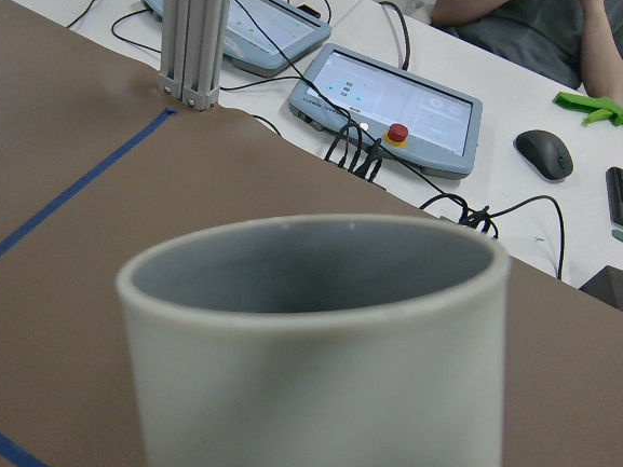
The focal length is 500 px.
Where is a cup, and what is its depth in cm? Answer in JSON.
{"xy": [310, 345], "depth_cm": 7.4}
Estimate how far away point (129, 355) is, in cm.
37.9
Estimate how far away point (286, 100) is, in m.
0.807
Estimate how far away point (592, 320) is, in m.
0.502
